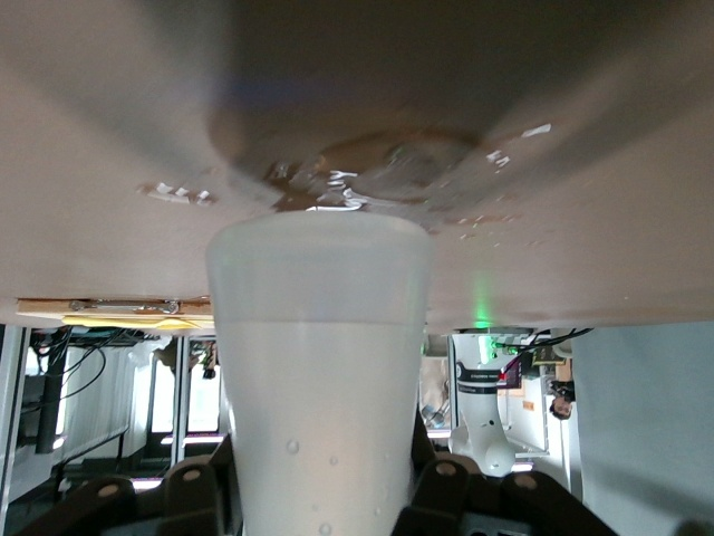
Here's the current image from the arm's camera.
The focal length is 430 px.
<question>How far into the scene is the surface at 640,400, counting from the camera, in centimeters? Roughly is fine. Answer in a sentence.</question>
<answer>In this image, the depth of the surface at 640,400 is roughly 165 cm.</answer>
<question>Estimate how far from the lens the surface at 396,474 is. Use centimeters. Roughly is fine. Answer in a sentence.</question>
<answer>Measured from the camera, the surface at 396,474 is 12 cm away.</answer>
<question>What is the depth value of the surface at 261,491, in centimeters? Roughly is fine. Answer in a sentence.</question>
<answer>Seen from the camera, the surface at 261,491 lies at a depth of 11 cm.</answer>
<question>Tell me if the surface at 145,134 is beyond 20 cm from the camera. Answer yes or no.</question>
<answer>No</answer>
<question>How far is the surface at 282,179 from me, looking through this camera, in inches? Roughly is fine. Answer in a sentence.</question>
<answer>The surface at 282,179 sits 6 in from the camera.</answer>
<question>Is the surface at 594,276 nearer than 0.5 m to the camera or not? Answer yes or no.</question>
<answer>Yes</answer>
